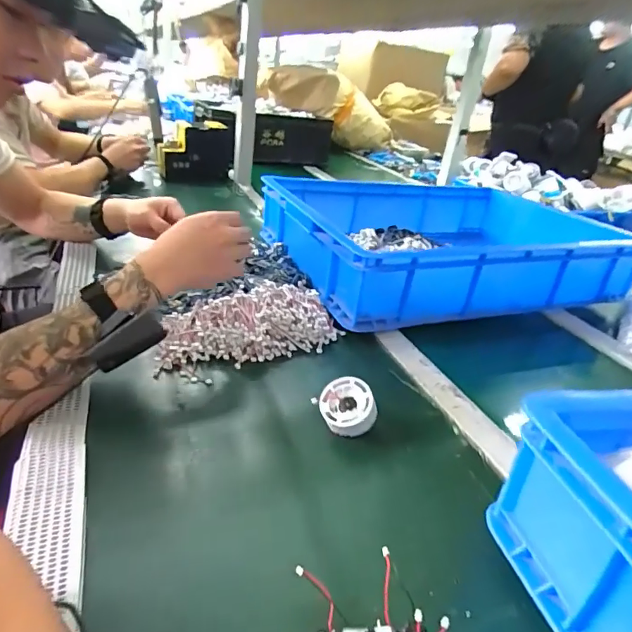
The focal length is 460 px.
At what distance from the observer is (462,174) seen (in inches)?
61.56

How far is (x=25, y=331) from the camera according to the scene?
1.455 feet

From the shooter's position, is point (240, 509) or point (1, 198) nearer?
point (240, 509)

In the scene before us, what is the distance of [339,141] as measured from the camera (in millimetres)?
2194

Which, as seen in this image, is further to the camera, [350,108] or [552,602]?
[350,108]

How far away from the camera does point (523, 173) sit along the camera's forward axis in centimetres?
132.0

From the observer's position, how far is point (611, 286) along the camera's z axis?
824 mm

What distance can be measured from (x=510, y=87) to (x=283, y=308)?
5.905 ft

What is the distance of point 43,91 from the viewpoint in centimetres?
163.2

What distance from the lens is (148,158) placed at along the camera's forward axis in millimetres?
1253

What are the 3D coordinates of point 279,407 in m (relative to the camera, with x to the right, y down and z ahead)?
(-0.040, 0.099, 0.506)

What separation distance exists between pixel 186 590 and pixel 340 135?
2.121 m

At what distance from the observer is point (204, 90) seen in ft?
8.369

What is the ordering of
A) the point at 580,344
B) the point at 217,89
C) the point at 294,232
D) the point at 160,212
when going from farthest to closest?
the point at 217,89 > the point at 294,232 > the point at 580,344 > the point at 160,212

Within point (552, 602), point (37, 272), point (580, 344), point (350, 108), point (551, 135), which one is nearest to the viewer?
point (552, 602)

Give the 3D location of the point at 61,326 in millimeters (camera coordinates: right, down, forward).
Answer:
(-252, 10, 450)

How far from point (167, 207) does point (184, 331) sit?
240mm

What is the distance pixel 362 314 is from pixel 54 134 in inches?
49.90

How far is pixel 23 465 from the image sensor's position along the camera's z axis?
406 millimetres

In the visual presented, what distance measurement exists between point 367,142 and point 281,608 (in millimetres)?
2232

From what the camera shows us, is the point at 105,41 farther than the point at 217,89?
No

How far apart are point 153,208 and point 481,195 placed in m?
0.752

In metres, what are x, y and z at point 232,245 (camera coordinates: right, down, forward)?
(-0.100, -0.085, 0.547)
